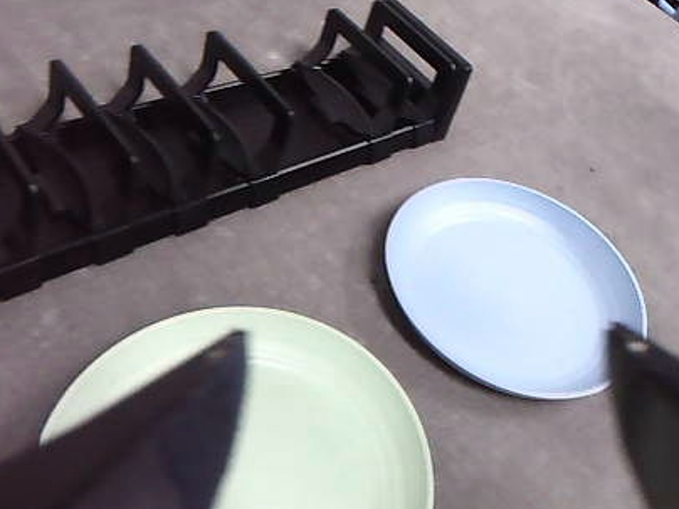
Question: Is my hand nearer to the rack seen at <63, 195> or to the plate seen at <323, 508>? Reply in plain English.
Answer: Given the rack and the plate seen at <323, 508>, the closer one to the gripper is the plate.

